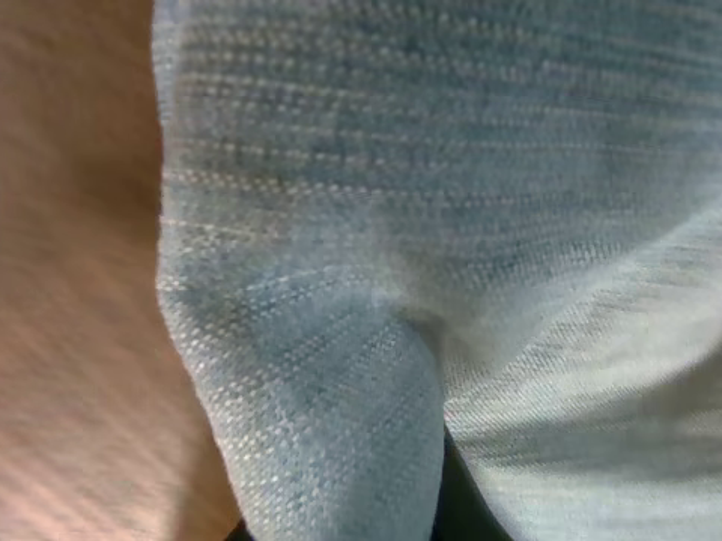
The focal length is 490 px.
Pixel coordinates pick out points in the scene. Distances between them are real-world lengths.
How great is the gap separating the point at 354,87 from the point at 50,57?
0.164 feet

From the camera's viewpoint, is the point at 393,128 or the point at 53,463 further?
the point at 53,463

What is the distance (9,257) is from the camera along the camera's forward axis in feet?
0.272

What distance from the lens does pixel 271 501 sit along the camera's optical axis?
61mm

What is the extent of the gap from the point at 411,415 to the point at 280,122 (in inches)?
1.71

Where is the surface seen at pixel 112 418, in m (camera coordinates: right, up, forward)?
(-0.050, -0.030, 0.099)

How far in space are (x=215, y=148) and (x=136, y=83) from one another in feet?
0.102

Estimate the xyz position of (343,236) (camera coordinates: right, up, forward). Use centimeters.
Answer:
(-0.2, 0.5, 7.0)

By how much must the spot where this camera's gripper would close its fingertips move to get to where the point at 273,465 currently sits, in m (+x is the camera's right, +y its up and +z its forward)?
(-0.012, 0.010, -0.035)

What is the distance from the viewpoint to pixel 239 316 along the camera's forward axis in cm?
6.5

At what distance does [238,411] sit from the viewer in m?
0.061

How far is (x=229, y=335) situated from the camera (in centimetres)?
6.4

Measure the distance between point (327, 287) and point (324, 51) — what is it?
31mm

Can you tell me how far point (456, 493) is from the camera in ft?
0.212

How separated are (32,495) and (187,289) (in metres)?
0.069

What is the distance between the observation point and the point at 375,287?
0.075 m

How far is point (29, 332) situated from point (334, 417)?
0.062 metres

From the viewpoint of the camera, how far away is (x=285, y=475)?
61 millimetres

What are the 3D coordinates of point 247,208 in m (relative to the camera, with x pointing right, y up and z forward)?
(-0.015, 0.008, 0.064)

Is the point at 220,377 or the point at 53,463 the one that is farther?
the point at 53,463

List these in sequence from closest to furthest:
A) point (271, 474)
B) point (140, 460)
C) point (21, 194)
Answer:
point (271, 474), point (21, 194), point (140, 460)

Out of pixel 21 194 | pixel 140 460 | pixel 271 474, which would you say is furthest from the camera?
pixel 140 460

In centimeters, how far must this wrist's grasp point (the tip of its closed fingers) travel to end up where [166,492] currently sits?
5.0

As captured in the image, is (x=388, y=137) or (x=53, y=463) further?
(x=53, y=463)

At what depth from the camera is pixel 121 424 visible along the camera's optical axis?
100 mm
